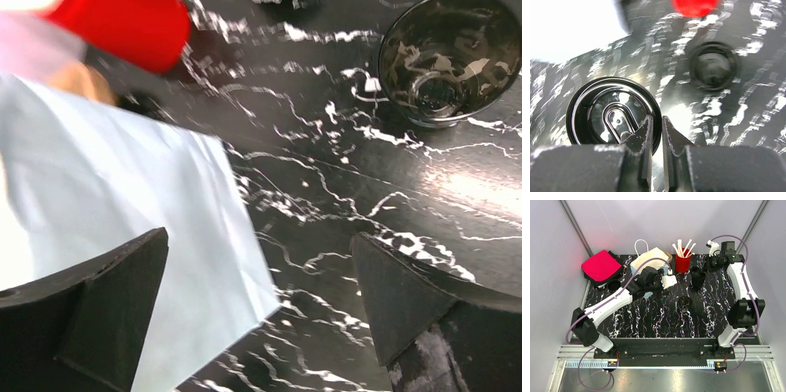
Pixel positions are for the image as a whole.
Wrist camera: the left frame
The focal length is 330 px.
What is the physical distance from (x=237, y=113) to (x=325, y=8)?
147 mm

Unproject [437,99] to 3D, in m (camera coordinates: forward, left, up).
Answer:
(0.302, -0.165, 0.090)

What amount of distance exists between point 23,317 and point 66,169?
14.0 centimetres

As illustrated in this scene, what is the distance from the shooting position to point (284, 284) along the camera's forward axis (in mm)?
364

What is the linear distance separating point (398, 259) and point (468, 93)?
0.260 metres

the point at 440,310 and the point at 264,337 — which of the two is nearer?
the point at 440,310

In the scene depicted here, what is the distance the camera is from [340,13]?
341 millimetres

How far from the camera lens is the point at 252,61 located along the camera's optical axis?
0.384 meters

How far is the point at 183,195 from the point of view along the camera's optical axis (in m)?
0.270

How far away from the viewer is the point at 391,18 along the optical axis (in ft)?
1.049

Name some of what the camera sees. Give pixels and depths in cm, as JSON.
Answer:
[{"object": "glossy lidless cup", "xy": [452, 61], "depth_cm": 29.7}]

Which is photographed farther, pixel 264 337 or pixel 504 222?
pixel 264 337

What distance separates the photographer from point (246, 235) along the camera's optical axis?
1.164ft

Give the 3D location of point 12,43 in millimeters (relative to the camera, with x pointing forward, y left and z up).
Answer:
(429, 329, 201)

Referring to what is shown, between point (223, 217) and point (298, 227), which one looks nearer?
point (223, 217)

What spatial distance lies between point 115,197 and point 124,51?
266 millimetres

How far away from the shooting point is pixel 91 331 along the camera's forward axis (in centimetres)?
8.5

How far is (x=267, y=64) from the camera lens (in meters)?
0.375
